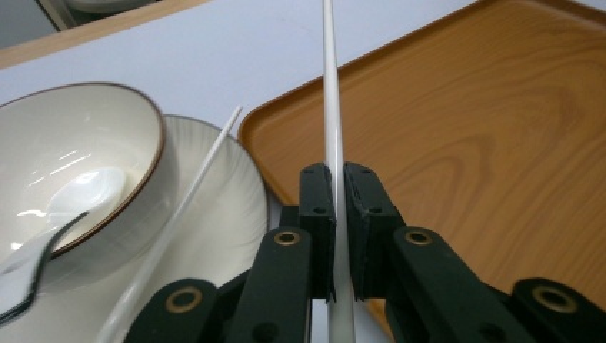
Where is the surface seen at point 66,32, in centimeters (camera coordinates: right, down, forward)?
(-28.9, -17.1, 37.6)

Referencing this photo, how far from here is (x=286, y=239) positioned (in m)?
0.071

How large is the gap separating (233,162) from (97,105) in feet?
0.274

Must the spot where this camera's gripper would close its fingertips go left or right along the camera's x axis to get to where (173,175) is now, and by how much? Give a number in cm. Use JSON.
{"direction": "left", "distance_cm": 7.5}

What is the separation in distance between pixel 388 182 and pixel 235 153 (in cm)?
10.3

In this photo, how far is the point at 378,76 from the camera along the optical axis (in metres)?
0.276

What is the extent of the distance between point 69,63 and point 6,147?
195 millimetres

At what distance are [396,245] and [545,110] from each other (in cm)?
25.1

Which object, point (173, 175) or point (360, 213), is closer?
point (360, 213)

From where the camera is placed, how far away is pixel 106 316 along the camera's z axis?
0.535 feet

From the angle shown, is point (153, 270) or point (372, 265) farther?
point (153, 270)

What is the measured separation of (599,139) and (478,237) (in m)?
0.134

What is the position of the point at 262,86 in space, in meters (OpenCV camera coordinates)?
(-0.037, -0.076, 0.278)

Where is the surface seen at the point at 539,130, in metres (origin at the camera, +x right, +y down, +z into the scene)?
(0.177, -0.031, 0.230)

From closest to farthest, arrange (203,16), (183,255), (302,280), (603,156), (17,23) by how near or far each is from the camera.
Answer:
1. (302,280)
2. (183,255)
3. (603,156)
4. (203,16)
5. (17,23)

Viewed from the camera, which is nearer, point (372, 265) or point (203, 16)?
point (372, 265)

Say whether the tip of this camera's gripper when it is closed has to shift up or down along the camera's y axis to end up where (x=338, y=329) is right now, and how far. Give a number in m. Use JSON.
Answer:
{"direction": "down", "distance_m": 0.030}

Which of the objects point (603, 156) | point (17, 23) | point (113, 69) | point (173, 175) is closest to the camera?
point (173, 175)

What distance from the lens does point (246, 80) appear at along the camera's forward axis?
284 millimetres

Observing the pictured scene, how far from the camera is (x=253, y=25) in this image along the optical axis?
343mm

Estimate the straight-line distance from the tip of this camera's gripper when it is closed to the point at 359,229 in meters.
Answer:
0.037

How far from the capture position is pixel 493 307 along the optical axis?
1.98 inches

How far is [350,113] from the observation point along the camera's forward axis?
0.249 meters

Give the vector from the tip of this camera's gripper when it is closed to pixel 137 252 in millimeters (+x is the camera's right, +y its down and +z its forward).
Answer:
(-88, 31, 32)

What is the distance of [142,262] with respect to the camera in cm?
17.7

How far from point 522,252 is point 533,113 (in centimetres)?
12.6

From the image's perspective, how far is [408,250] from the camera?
6.6 centimetres
